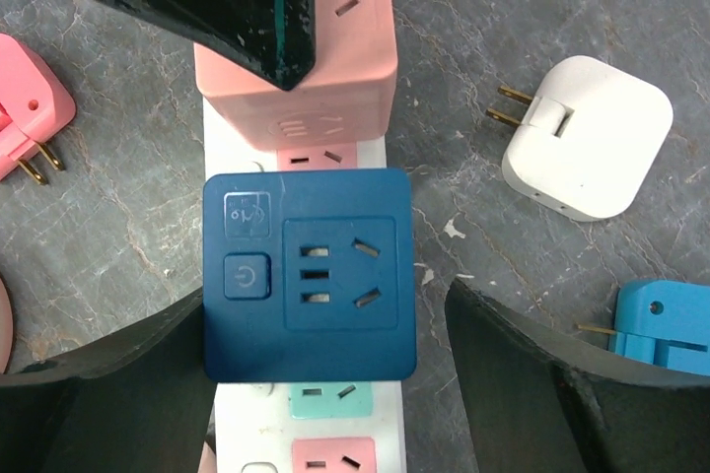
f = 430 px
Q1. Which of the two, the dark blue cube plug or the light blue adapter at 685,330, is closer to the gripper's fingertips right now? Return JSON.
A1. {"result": "dark blue cube plug"}

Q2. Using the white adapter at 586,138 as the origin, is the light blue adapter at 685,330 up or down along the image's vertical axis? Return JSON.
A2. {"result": "down"}

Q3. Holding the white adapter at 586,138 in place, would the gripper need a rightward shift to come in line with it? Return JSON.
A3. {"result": true}

